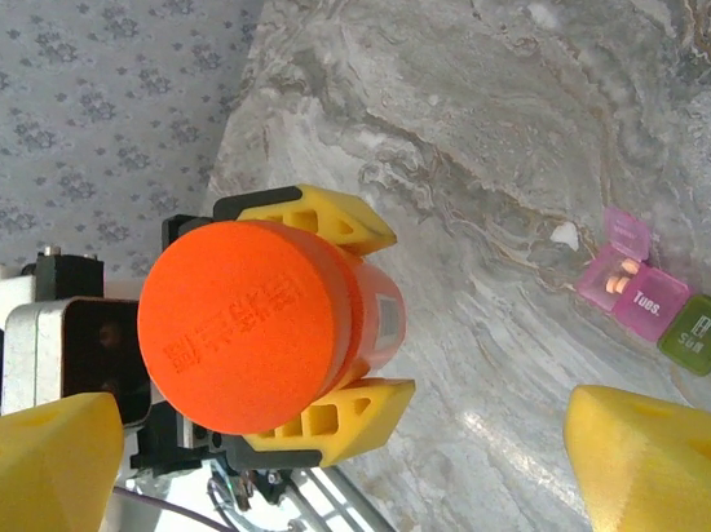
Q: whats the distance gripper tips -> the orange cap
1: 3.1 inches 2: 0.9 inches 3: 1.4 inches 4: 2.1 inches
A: 3: 1.4 inches
